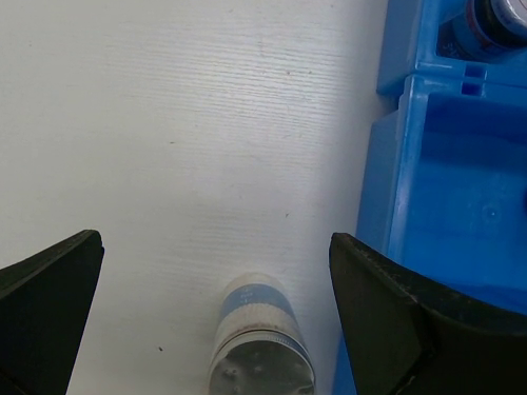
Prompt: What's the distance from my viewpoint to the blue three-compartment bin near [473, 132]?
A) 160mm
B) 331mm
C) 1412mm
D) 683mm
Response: B

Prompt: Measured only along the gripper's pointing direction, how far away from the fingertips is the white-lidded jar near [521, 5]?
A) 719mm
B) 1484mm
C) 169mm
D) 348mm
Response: C

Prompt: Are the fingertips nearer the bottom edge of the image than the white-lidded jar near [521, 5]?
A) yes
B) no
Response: A

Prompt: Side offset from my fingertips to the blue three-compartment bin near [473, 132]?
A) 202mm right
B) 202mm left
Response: A

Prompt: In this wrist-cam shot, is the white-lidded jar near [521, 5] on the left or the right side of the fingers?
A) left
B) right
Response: B

